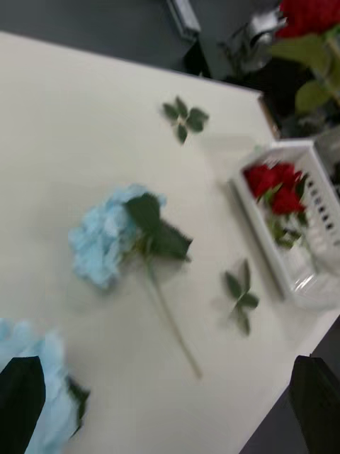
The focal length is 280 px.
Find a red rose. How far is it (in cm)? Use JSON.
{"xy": [285, 201], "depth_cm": 65.9}
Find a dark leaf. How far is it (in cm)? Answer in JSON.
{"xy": [145, 211], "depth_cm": 35.3}
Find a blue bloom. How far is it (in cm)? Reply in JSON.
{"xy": [99, 246], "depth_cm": 33.6}
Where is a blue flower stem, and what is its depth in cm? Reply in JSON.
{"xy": [175, 330], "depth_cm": 43.0}
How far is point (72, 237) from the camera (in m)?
0.355
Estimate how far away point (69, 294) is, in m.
0.352
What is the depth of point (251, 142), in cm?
77.9
